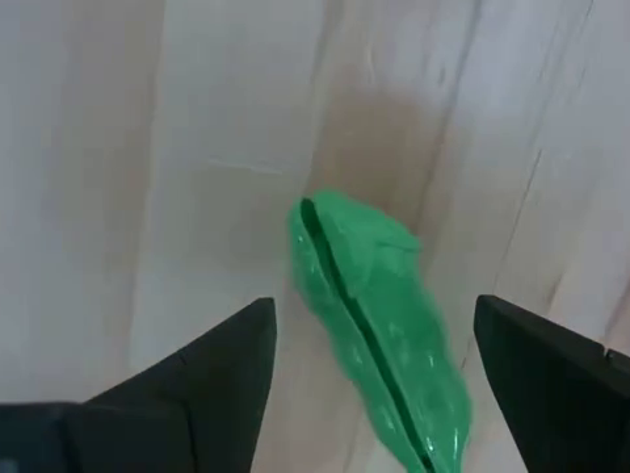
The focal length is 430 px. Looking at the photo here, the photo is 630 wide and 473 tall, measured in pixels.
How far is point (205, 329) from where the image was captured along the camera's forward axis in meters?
0.137

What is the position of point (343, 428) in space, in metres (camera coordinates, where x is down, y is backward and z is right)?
(0.068, -0.150, 0.010)

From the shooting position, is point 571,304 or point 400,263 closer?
point 400,263

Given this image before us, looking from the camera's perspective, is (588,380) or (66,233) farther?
(66,233)

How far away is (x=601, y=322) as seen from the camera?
142 mm

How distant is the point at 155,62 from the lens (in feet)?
0.371

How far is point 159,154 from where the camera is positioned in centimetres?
12.0

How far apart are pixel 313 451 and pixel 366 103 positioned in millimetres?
120

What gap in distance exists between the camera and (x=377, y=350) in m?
0.109

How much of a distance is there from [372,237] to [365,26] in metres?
0.056

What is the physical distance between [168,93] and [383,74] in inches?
2.29

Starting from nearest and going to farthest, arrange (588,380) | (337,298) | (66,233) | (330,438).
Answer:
(588,380)
(337,298)
(66,233)
(330,438)

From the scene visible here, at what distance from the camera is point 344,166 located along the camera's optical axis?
0.403 feet

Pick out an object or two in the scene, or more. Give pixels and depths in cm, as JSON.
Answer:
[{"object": "green pea pod", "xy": [373, 309], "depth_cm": 10.6}]

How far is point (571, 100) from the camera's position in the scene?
0.119 metres

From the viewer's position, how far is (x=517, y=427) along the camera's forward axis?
84 millimetres

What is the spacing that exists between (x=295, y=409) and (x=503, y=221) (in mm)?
93

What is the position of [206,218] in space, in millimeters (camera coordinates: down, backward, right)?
(-5, -126, -31)
